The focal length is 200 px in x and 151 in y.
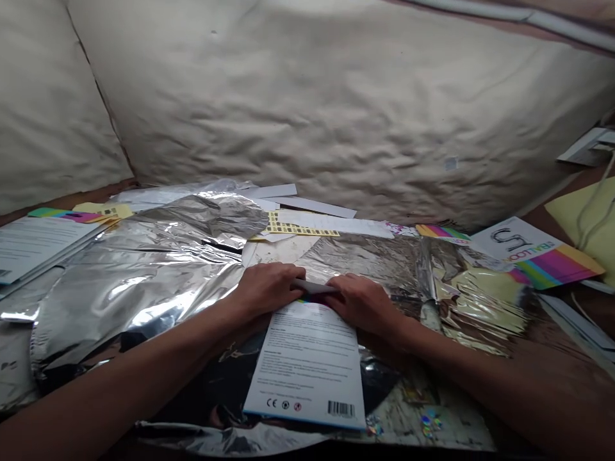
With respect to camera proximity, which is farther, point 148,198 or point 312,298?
point 148,198

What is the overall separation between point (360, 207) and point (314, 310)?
45.2 centimetres

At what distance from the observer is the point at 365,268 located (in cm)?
47.0

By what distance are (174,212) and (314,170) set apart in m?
0.392

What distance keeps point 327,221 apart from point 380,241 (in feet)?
0.568

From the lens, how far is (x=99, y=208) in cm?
46.4

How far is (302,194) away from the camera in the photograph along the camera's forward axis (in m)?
0.611

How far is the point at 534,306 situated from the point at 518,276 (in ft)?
0.350

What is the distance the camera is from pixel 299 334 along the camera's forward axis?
0.289m

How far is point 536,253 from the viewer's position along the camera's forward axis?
55.2cm

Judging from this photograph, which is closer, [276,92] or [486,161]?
[276,92]

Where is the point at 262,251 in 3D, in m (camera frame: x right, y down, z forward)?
(-0.102, 0.063, 0.453)

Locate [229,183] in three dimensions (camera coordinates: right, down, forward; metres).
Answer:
(-0.232, -0.185, 0.584)

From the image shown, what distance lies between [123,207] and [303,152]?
47.6cm

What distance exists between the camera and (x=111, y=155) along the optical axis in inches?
19.18

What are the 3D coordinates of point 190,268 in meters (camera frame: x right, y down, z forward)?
(-0.220, 0.095, 0.368)

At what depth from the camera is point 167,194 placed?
537mm

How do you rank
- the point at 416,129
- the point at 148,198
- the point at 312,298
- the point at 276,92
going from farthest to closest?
the point at 148,198
the point at 416,129
the point at 276,92
the point at 312,298

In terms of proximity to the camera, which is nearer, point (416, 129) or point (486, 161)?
point (416, 129)

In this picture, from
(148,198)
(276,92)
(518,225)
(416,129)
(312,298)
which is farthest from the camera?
(518,225)

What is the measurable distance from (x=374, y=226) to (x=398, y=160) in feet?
0.843

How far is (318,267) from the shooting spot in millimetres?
439

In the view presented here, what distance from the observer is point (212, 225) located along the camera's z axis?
1.549 ft
